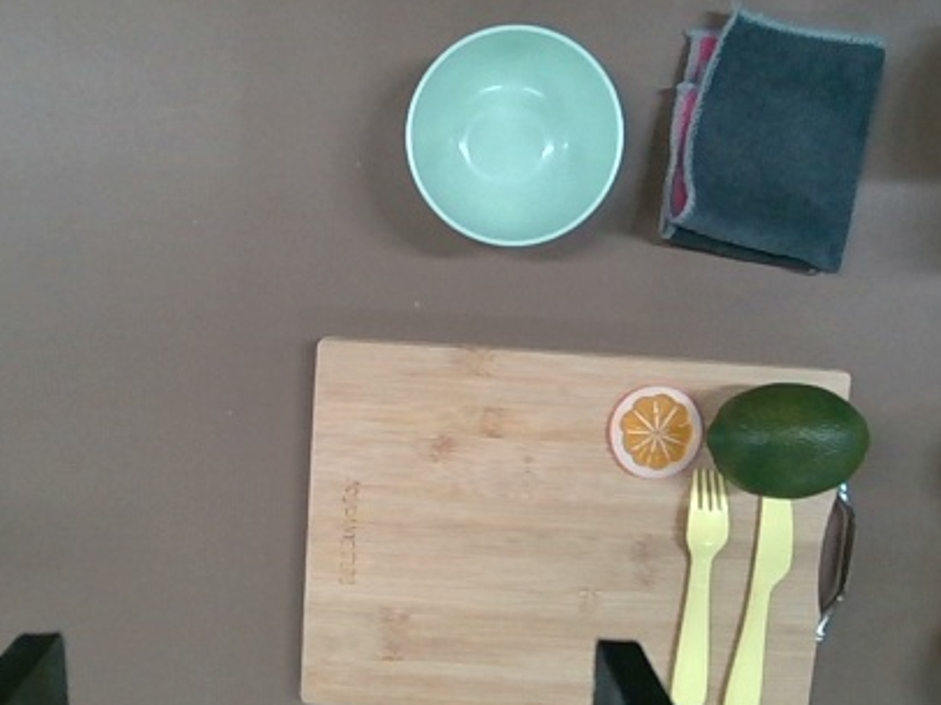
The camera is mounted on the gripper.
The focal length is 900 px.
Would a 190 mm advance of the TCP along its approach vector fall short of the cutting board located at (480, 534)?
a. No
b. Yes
b
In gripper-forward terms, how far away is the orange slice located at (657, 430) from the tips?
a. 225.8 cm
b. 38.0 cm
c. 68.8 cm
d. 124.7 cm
b
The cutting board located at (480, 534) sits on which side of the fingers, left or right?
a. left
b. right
b
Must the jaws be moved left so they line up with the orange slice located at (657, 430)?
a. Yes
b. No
b
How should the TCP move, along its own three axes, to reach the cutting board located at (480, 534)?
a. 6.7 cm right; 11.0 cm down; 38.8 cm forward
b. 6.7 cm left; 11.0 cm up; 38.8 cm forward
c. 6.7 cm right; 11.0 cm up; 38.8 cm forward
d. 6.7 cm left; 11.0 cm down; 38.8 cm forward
a
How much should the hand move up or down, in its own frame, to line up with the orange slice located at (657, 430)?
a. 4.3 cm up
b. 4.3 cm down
b
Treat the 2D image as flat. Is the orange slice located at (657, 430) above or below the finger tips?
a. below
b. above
b
